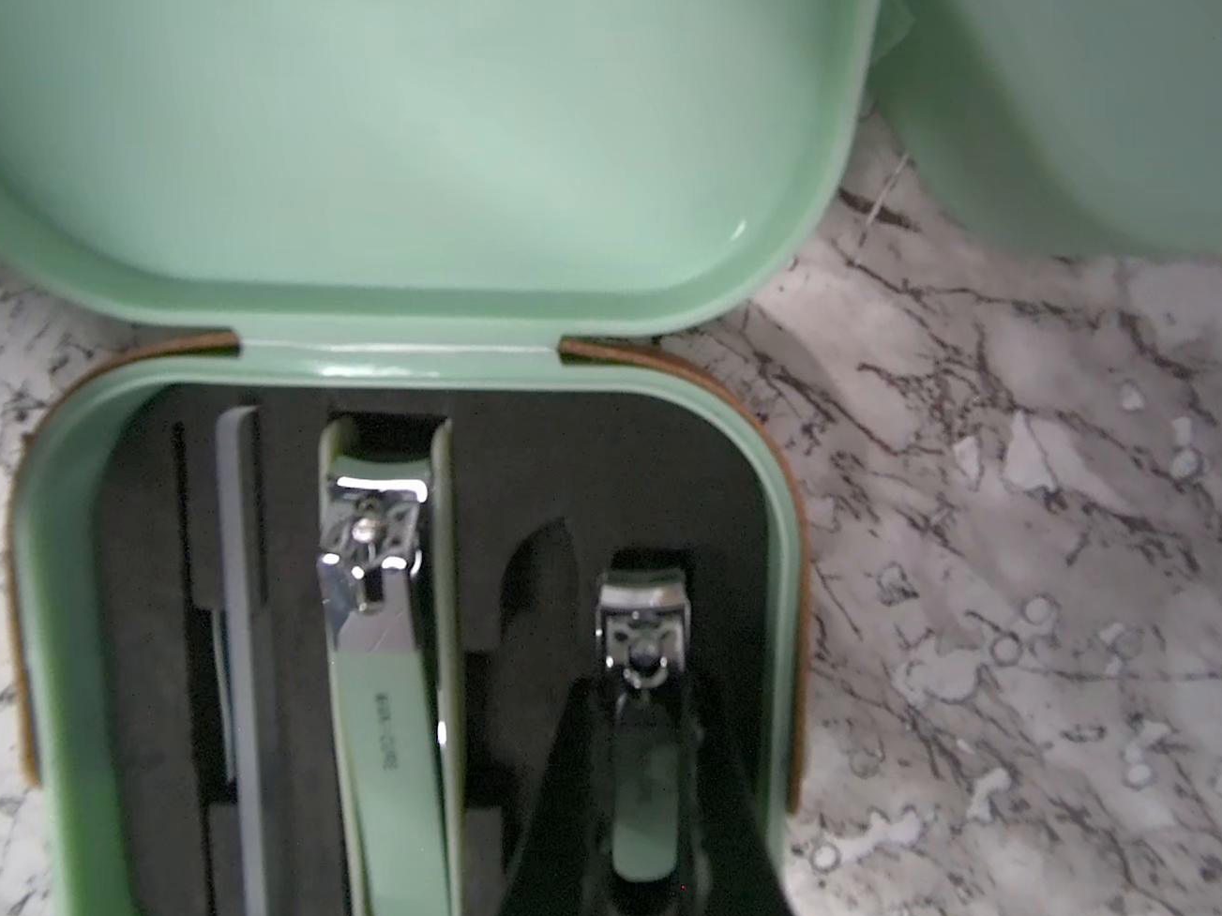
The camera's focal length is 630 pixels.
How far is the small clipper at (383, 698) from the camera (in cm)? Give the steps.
Real span ≈ 1.5 cm
Edge pixels: (333, 700), (435, 697)
Span in the image = sqrt((435 - 333)^2 + (700 - 697)^2) = 102 px
Depth = focal length * real span / span in the image = 630 * 1.5 / 102 = 9.3 cm
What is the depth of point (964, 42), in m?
0.070
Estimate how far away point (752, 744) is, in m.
0.095
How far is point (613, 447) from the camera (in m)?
0.090
